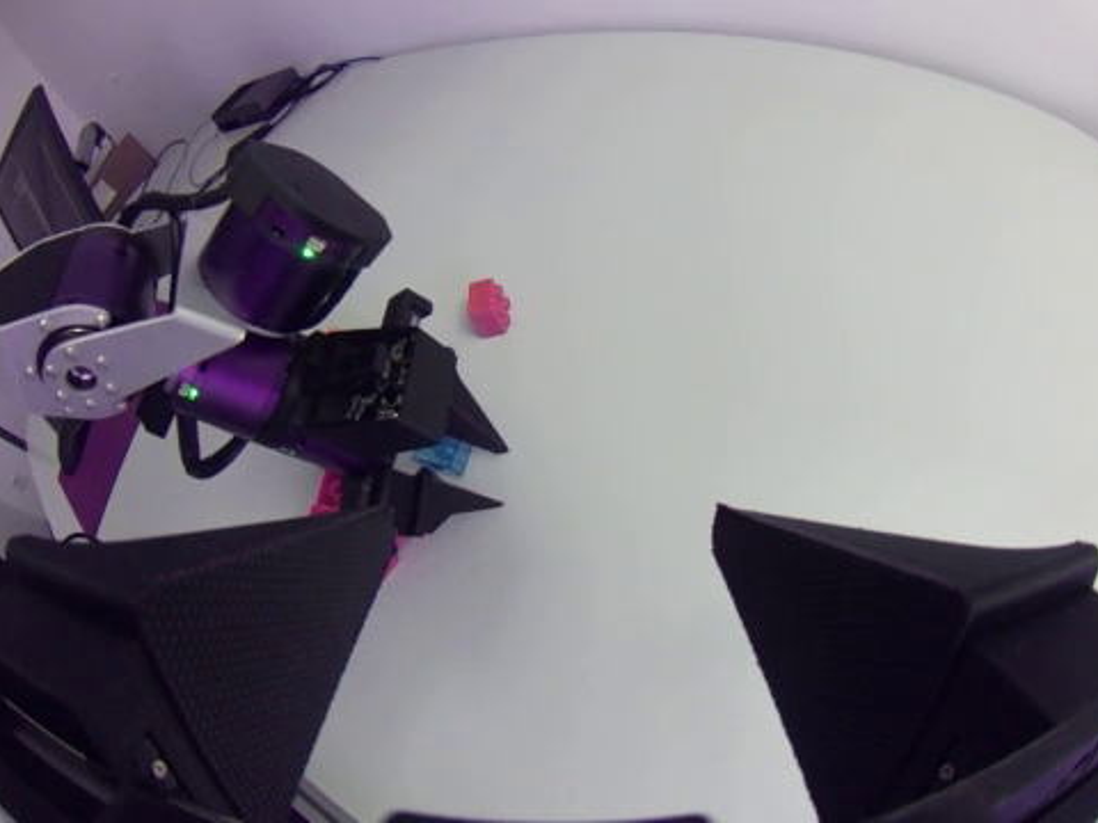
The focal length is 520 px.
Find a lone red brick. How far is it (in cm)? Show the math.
Pixel: (486, 307)
Endpoints: (487, 280), (487, 337)
Apparent span = 337 - 280 = 57 px
Real span ≈ 4.3 cm
Depth = focal length × real span / apparent span = 520 × 4.3 / 57 = 39.2 cm
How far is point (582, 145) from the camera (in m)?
0.48
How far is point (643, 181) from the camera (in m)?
0.43
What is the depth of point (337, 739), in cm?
27.8
